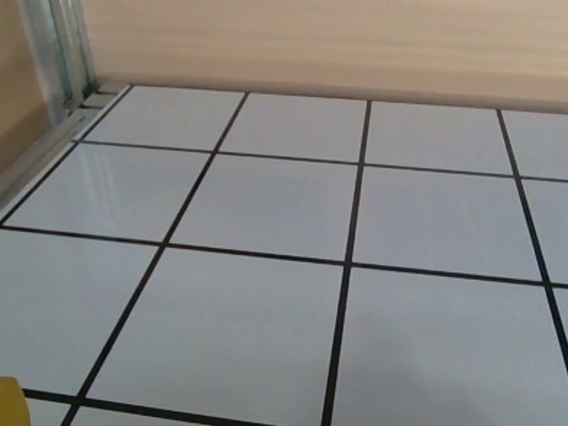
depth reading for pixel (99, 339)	259 mm.
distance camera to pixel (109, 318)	270 mm.
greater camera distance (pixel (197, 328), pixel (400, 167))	Pixel (400, 167).
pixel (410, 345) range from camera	252 mm.
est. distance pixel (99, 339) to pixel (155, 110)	232 mm.
